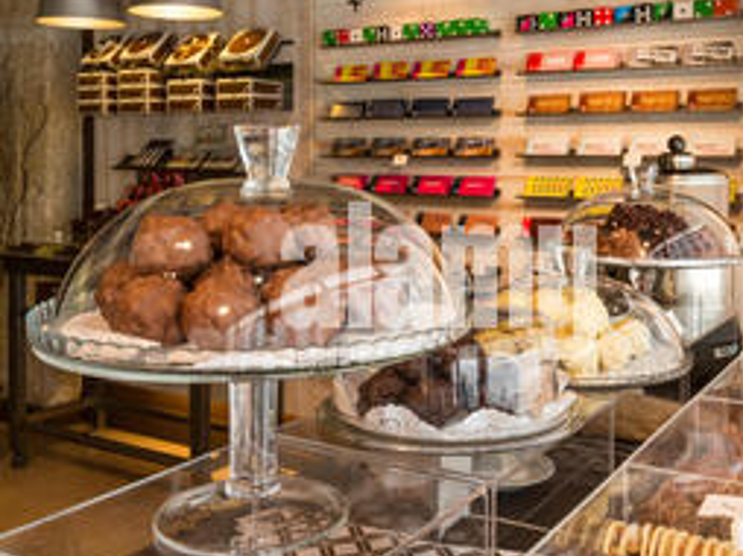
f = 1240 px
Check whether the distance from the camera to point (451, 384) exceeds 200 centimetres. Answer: no
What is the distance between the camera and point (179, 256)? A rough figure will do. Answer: about 96 centimetres
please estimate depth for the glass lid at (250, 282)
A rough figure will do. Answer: about 93 centimetres
